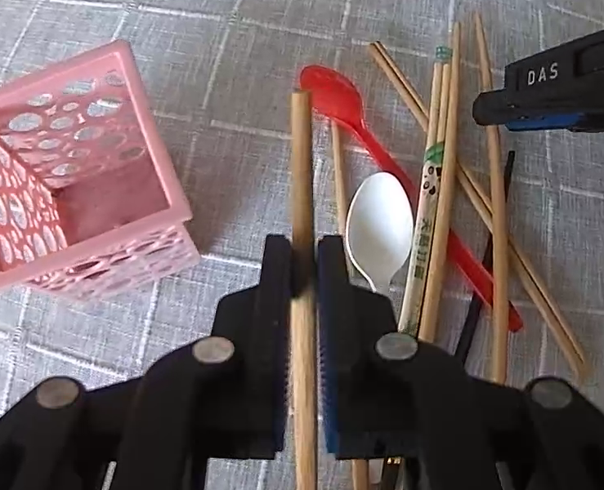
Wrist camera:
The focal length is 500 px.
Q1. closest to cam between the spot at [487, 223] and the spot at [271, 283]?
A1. The spot at [271, 283].

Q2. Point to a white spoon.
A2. [379, 220]

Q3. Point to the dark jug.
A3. I'd need a view that shows the dark jug, and this one doesn't.

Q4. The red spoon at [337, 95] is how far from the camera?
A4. 27.0 cm.

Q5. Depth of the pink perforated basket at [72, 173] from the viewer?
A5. 23.9 cm.

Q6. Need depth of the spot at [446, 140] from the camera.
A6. 25.9 cm.

